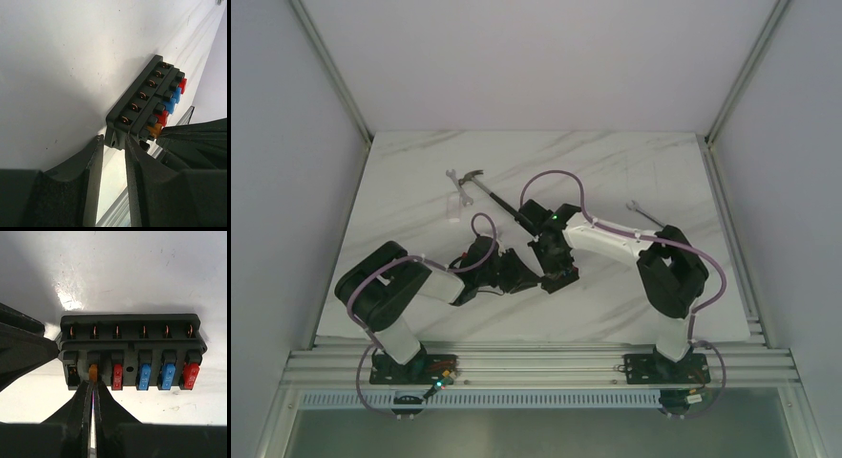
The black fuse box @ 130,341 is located 3.9 cm from the end effector's fingertips.
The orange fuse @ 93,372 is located 1.0 cm from the end effector's fingertips.
